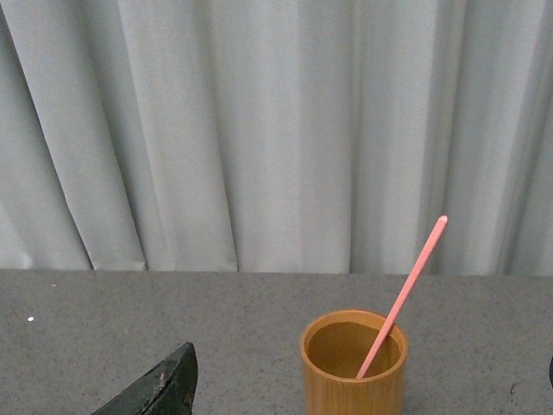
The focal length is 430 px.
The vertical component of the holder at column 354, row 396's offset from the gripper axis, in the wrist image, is 16.8 centimetres down.
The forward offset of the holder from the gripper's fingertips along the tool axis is 14.0 centimetres.
